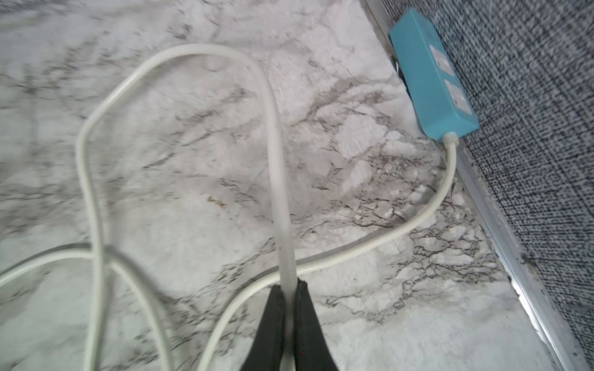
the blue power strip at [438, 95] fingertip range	23 cm
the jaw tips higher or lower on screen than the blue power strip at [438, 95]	lower
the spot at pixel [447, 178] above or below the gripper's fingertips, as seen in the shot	above
